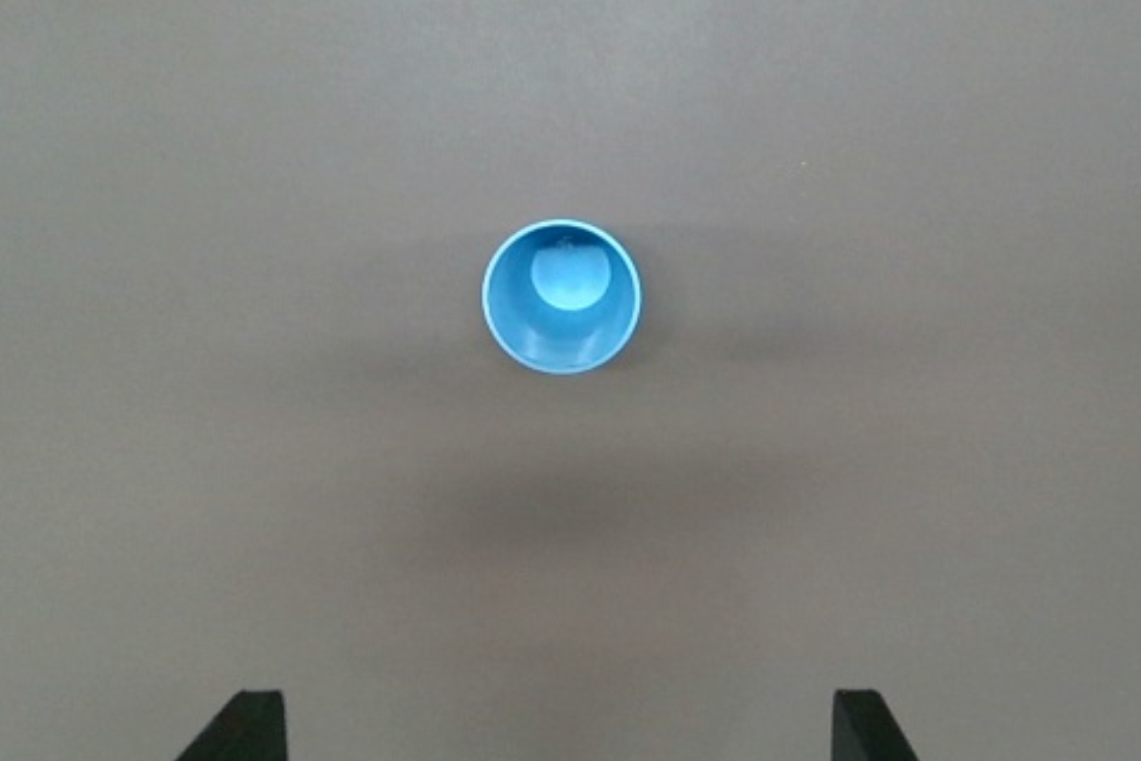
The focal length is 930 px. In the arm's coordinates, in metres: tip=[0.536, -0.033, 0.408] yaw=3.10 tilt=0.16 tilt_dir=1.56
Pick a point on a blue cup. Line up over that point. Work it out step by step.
Blue cup: at (562, 280)
Going straight down, the gripper lands at: (598, 296)
Error right in the image ≈ -0.022 m
Error up in the image ≈ 0.009 m
Image right, in the arm's axes = (cos(yaw), sin(yaw)) = (cos(3.10), sin(3.10)) = (-0.999, 0.042)
Image up, in the arm's axes = (-sin(yaw), cos(yaw)) = (-0.042, -0.999)
Move = error right × image right + error up × image up = -0.022 × (-0.999, 0.042) + 0.009 × (-0.042, -0.999) = (0.022, -0.010) m
New position = tip + move = (0.536, -0.033) + (0.022, -0.010) = (0.558, -0.043) m
Length of the move = √(0.022² + (-0.010)²) = 0.024 m
Lined up already (within 0.02 m)? 0.024 ≥ 0.02, so no
